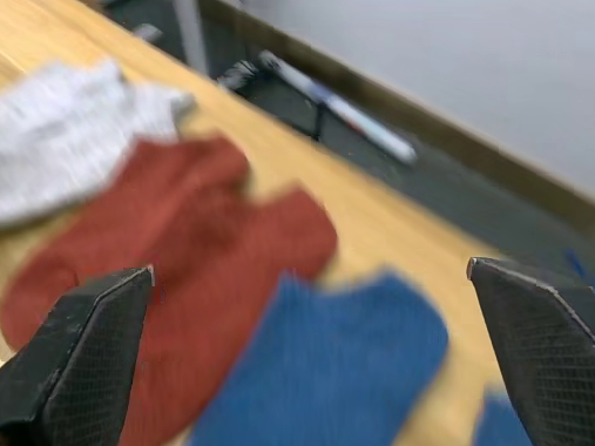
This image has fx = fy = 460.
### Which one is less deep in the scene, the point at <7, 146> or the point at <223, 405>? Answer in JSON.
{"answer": "point at <223, 405>"}

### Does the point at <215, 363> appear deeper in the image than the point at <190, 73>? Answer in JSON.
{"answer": false}

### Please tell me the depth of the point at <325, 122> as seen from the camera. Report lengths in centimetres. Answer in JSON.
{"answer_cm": 118.7}

